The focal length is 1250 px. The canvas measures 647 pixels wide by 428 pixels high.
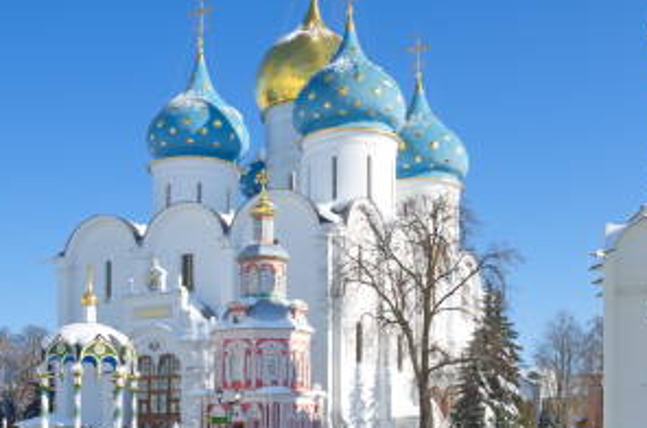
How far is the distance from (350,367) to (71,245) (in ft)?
38.4

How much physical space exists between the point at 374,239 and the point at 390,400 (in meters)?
5.70

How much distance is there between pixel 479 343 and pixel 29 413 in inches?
752

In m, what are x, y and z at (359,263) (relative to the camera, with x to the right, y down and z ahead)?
(1.14, 1.55, 39.36)

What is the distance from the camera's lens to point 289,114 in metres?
50.1

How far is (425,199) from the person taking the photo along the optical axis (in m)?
47.9

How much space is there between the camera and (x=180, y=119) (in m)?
47.9

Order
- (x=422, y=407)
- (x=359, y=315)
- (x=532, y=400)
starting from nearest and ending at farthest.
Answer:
(x=422, y=407)
(x=359, y=315)
(x=532, y=400)

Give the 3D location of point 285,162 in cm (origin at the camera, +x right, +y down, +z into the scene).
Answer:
(-152, -205, 5015)

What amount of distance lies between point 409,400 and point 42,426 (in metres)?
14.0

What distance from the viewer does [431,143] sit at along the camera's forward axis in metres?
50.3

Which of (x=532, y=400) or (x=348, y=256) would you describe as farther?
(x=532, y=400)

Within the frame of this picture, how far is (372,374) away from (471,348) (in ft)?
11.6

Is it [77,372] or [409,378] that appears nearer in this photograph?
[77,372]

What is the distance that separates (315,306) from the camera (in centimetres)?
4215

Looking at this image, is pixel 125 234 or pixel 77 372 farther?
pixel 125 234

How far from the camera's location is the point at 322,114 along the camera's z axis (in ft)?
149

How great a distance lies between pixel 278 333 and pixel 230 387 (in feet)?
7.68

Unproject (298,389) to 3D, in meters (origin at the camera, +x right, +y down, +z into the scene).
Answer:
(-0.77, 5.39, 38.41)

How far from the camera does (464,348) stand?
4740 centimetres

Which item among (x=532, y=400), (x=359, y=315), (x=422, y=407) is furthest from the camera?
(x=532, y=400)

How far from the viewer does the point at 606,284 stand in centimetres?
3432

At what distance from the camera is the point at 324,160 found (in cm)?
4578
